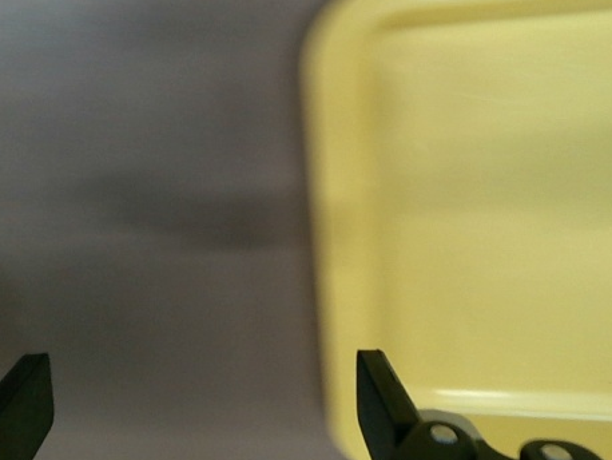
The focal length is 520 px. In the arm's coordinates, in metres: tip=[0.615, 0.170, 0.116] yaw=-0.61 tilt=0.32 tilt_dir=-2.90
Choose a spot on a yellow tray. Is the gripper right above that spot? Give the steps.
Yellow tray: pixel (483, 102)
Going straight down, the gripper lands at: (263, 205)
Gap right in the image ≈ 0.102 m
Gap up in the image ≈ 0.059 m
Image right, in the arm's axes = (cos(yaw), sin(yaw)) = (cos(-0.61), sin(-0.61)) = (0.820, -0.573)
Image up, in the arm's axes = (-sin(yaw), cos(yaw)) = (0.573, 0.820)
Move = gap right * image right + gap up * image up = 0.102 * (0.820, -0.573) + 0.059 * (0.573, 0.820) = (0.117, -0.010) m
Goal = tip + move = (0.615, 0.170) + (0.117, -0.010) = (0.732, 0.160) m
Distance to move = sqrt(0.117^2 + (-0.010)^2) = 0.117 m
Lined up (within 0.02 m)? 0.117 >= 0.02, so no
